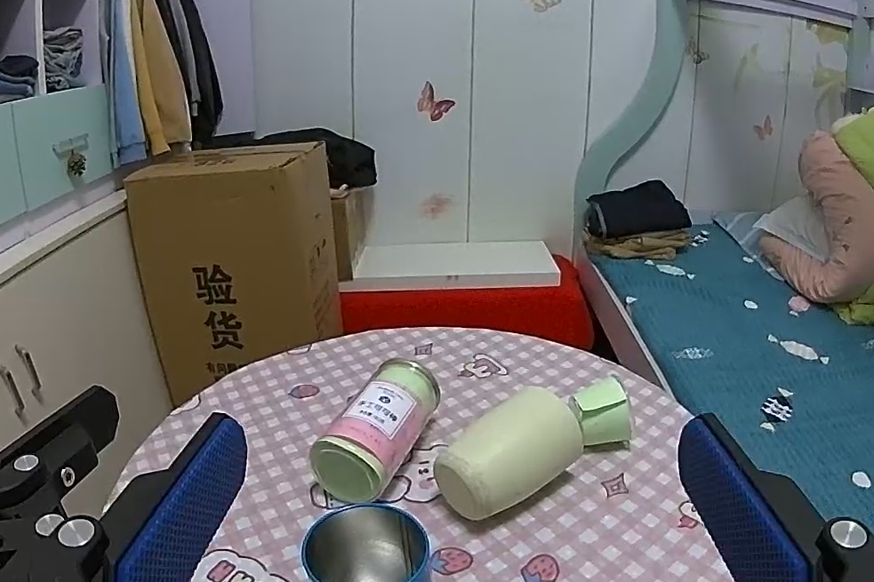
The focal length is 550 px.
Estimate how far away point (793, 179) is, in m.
1.932
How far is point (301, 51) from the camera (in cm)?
174.0
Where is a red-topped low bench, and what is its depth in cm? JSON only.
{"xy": [462, 306], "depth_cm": 165.0}
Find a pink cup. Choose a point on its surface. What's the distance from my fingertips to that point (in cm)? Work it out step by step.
Where the fingertips would meet: at (466, 416), depth ~ 12.9 cm
Pink cup: at (378, 430), depth ~ 43.2 cm
Forward = object depth - fingertip depth = 43.2 - 12.9 = 30.3 cm
Right of the fingertips ~ -7.0 cm
Down from the fingertips ~ 9.8 cm
Straight-line distance = sqrt(forward**2 + right**2 + down**2) = sqrt(30.3**2 + (-7.0)**2 + 9.8**2) = 32.6 cm
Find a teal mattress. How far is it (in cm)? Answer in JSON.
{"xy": [862, 386], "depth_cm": 98.9}
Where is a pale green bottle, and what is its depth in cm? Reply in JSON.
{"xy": [525, 461], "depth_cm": 40.3}
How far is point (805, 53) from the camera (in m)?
1.737
